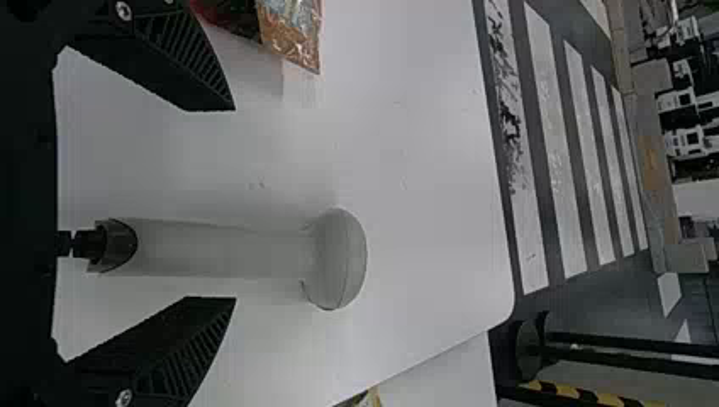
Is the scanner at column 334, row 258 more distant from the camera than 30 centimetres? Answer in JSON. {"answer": false}
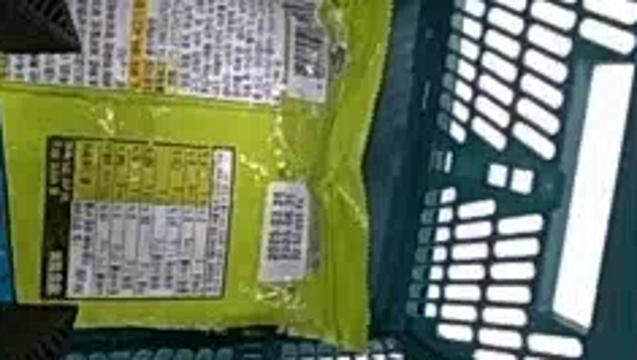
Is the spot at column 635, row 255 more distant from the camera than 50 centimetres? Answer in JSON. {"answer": false}
